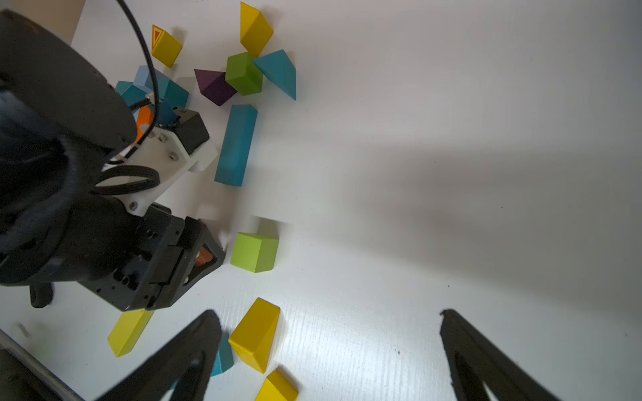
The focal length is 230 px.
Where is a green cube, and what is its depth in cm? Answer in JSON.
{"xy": [255, 248], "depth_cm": 20.9}
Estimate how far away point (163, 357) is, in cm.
7.0
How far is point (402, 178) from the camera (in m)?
0.20
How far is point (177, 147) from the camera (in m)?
0.19
